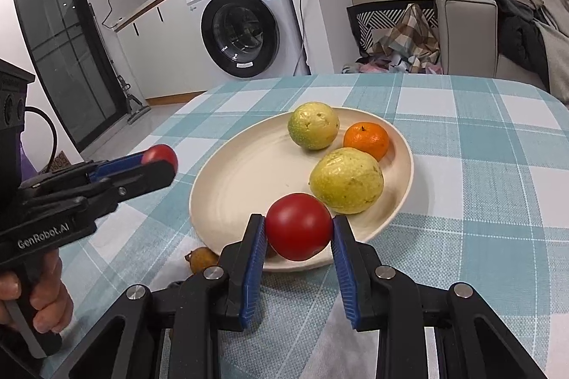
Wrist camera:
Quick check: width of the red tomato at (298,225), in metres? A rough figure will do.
0.03 metres
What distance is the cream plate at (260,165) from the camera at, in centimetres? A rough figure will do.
27 centimetres
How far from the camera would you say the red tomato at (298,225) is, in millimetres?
107 millimetres
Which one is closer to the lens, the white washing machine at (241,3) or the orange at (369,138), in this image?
the orange
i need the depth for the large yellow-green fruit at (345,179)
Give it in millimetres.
168 millimetres
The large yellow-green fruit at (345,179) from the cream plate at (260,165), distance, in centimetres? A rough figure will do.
13 centimetres
